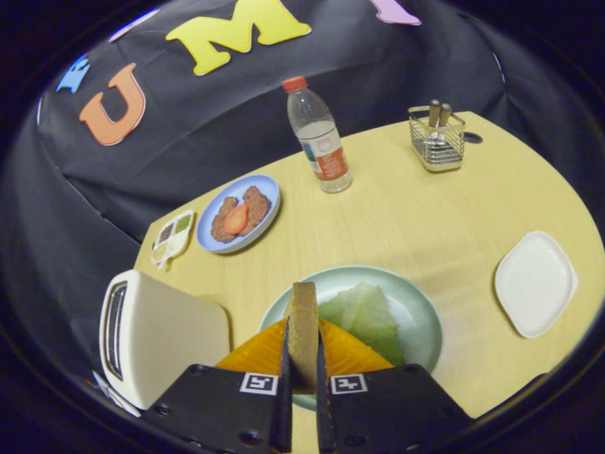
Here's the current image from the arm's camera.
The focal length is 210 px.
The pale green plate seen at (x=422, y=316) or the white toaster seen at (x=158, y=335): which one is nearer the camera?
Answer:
The white toaster.
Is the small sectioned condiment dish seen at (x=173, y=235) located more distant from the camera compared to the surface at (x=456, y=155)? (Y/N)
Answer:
Y.
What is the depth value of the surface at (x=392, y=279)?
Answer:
20.8 centimeters.
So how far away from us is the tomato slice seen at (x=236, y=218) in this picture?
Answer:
37.2 centimeters.
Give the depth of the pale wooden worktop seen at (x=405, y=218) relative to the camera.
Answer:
28.1 centimeters.
